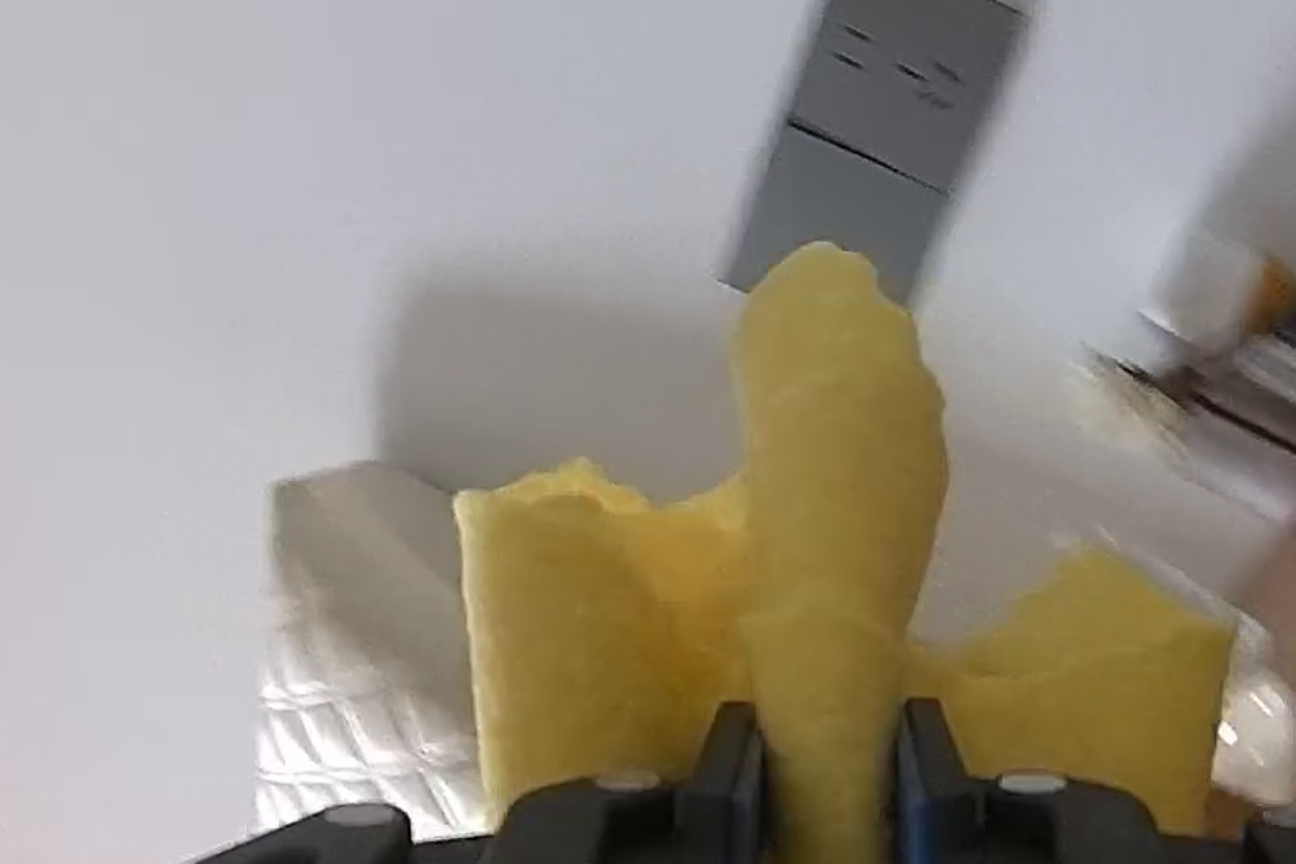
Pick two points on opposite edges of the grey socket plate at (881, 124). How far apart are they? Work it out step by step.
True size ≈ 8.5 cm
Edges: (784, 100), (967, 175)
Size in pixels = √((967 - 784)² + (175 - 100)²) = 198 px
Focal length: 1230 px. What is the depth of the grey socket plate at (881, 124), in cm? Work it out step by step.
Distance from the camera = focal length × true size / size in pixels = 1230 × 8.5 / 198 = 52.8 cm
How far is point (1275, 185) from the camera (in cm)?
46.7
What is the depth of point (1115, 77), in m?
0.47
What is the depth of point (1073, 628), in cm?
14.2
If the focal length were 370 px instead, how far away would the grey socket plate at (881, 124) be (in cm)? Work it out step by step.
Distance from the camera = focal length × true size / size in pixels = 370 × 8.5 / 198 = 15.9 cm
